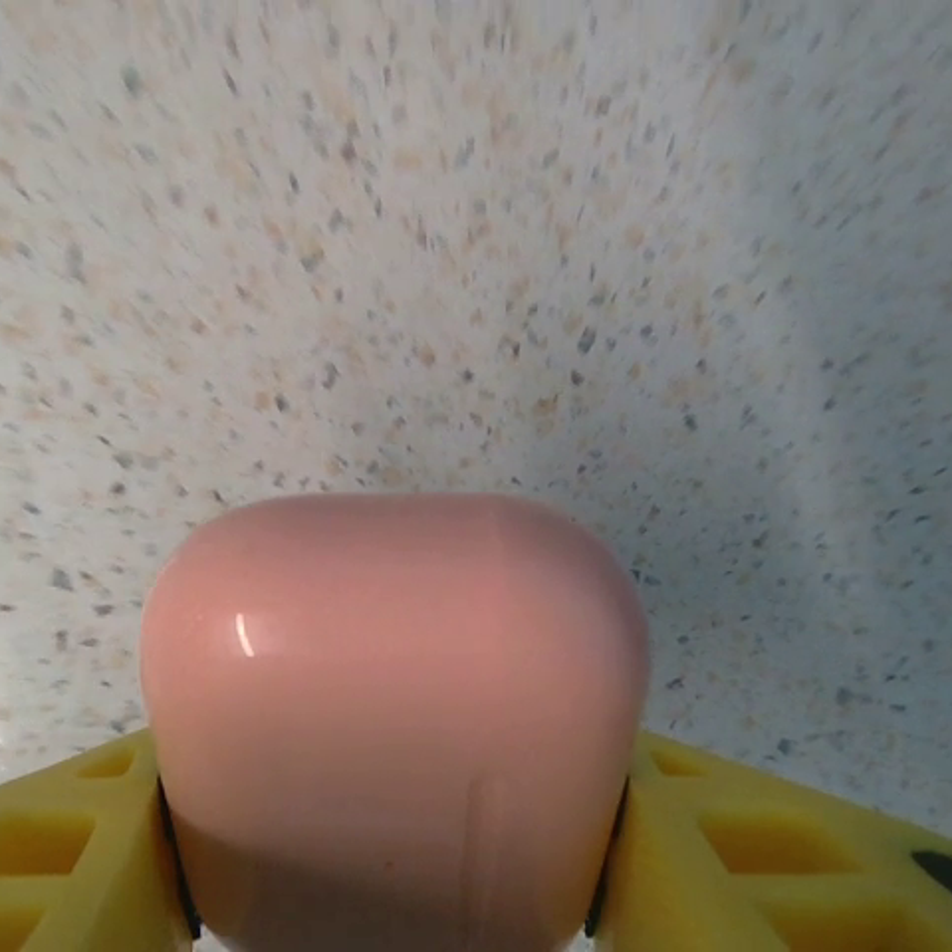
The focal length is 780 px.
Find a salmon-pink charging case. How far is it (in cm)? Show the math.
Location: (393, 685)
Edge pixels: (151, 722), (637, 722)
Span in the image = 637 - 151 = 486 px
True span ≈ 4.0 cm
Depth = focal length * true span / span in the image = 780 * 4.0 / 486 = 6.4 cm
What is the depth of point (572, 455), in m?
0.16
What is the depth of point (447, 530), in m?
0.06
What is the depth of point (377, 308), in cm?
15.0
